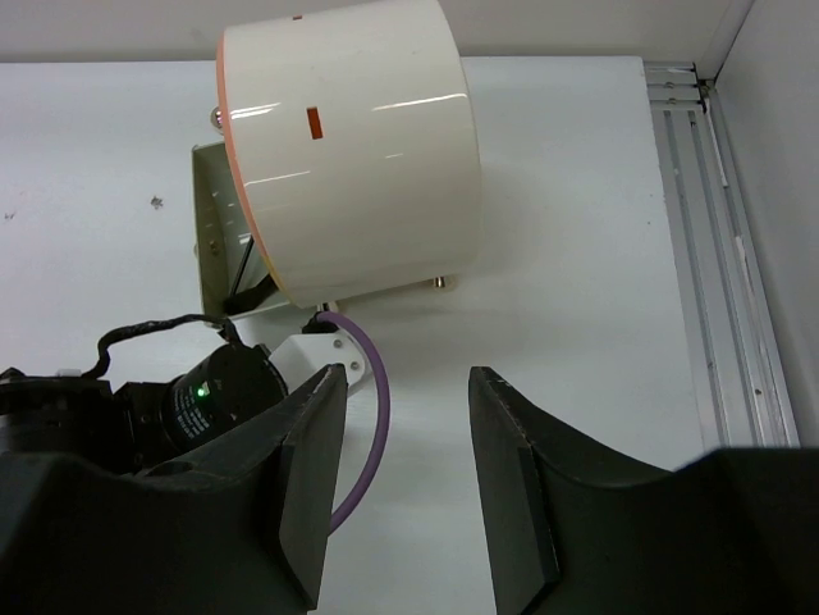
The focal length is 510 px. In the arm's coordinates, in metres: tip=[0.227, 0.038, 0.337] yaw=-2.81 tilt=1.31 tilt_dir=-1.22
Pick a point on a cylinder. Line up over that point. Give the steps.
Cylinder: at (351, 141)
Spot straight below the gripper: (439, 493)
Error right in the image ≈ -0.046 m
Error up in the image ≈ 0.201 m
Image right, in the arm's axes = (cos(yaw), sin(yaw)) = (cos(-2.81), sin(-2.81)) = (-0.946, -0.326)
Image up, in the arm's axes = (-sin(yaw), cos(yaw)) = (0.326, -0.946)
Move = error right × image right + error up × image up = -0.046 × (-0.946, -0.326) + 0.201 × (0.326, -0.946) = (0.109, -0.175) m
New position = tip + move = (0.227, 0.038) + (0.109, -0.175) = (0.336, -0.137) m
Distance to move = √(0.109² + (-0.175)²) = 0.206 m
Lined up already (within 0.02 m)? 0.206 ≥ 0.02, so no
